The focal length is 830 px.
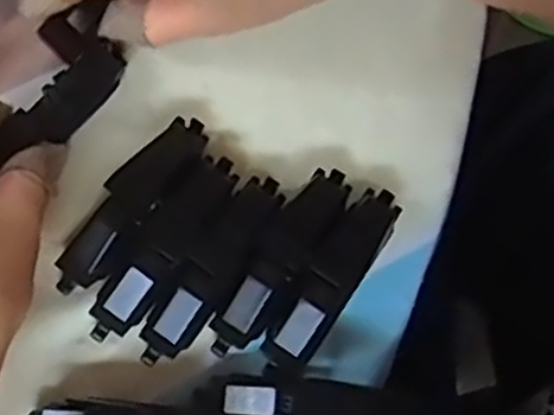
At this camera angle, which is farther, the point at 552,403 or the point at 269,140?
the point at 552,403

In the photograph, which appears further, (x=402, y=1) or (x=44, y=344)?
(x=402, y=1)

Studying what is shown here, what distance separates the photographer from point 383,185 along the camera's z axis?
13.01 inches

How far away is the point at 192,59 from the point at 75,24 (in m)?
0.049

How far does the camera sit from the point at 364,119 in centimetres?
33.9

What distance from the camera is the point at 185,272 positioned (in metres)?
0.296

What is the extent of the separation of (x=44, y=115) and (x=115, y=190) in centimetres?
4.3

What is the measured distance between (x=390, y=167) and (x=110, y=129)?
11.3 centimetres

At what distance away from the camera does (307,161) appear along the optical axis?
1.086 feet

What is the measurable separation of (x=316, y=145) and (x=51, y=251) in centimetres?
11.2

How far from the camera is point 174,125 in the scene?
32.1 centimetres

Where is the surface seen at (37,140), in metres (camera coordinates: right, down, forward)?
(-0.092, -0.026, 0.315)

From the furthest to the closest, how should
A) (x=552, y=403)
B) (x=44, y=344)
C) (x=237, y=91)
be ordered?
(x=552, y=403)
(x=237, y=91)
(x=44, y=344)

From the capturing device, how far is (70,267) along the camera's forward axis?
30.4cm

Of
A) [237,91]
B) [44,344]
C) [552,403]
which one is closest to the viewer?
[44,344]

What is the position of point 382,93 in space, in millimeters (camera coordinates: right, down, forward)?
(43, -47, 343)

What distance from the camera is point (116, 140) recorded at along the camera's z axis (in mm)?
328

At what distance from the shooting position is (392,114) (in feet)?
1.120

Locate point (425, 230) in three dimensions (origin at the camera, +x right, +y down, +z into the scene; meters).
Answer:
(0.057, 0.009, 0.326)

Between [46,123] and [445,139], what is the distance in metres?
0.159

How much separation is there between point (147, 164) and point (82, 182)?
1.13 inches

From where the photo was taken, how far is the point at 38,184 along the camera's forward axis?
297 mm

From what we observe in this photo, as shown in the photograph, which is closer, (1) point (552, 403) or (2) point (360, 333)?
(2) point (360, 333)
